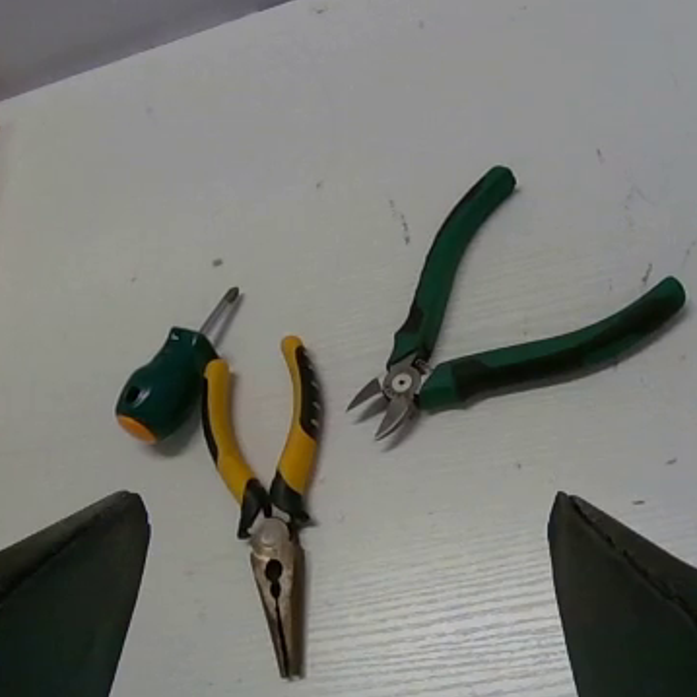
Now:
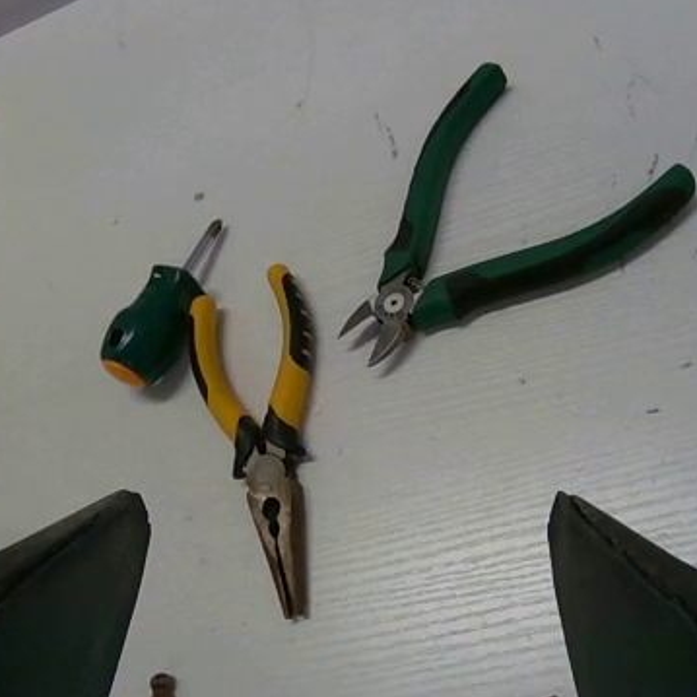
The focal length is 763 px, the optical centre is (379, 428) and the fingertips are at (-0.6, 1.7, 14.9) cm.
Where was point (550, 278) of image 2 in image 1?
[549, 371]
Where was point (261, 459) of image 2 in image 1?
[266, 521]
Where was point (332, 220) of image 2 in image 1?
[346, 298]
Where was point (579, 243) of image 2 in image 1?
[578, 342]
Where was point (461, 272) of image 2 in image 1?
[466, 359]
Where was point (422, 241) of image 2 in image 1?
[430, 326]
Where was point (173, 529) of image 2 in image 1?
[175, 582]
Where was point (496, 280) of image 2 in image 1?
[499, 369]
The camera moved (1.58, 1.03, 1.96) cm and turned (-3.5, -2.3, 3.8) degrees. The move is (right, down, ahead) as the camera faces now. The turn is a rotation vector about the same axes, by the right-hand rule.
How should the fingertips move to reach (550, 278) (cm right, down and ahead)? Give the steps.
Match in image 1: (549, 371)
Lens distortion: small
Corrected for the turn = (549, 371) rotated by (3.5, 2.3, -3.8) degrees = (577, 311)
Disparity in y = 311 - 278 = 33 px
Pixels from centre = 311 - 428 = -117 px
Depth = (focal length · move down - pixels from centre · move ahead) / disparity = (763 · 1.03 - (-117) · 1.96) / 33 = (785.89 - (-229.32)) / 33 = 1015.21 / 33 = 30.8 cm
Right of the camera = (x - centre x) · depth / focal length = (550 - 379) · 30.8 / 763 = 6.9 cm
Down from the camera = (y - centre y) · depth / focal length = (278 - 428) · 30.8 / 763 = -6.1 cm
From the fingertips = (right, down, depth) - fingertips = (6.9, -6.1, 30.8) - (-0.6, 1.7, 14.9) = (7.5, -7.8, 15.9) cm
Between the fingers? no
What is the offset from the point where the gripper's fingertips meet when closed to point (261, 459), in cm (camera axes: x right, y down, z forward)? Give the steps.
Match in image 1: (266, 521)
Lens distortion: small
Corrected for the turn = (266, 521) rotated by (3.5, 2.3, -3.8) degrees = (302, 480)
Disparity in x = 302 - 261 = 41 px
Pixels from centre = 302 - 379 = -77 px
Depth = (focal length · move right - pixels from centre · move ahead) / disparity = (763 · 1.58 - (-77) · 1.96) / 41 = (1205.54 - (-150.92)) / 41 = 1356.46 / 41 = 33.1 cm
Right of the camera = (x - centre x) · depth / focal length = (261 - 379) · 33.1 / 763 = -5.1 cm
Down from the camera = (y - centre y) · depth / focal length = (459 - 428) · 33.1 / 763 = 1.3 cm
From the fingertips = (right, down, depth) - fingertips = (-5.1, 1.3, 33.1) - (-0.6, 1.7, 14.9) = (-4.5, -0.4, 18.2) cm
Between the fingers? no
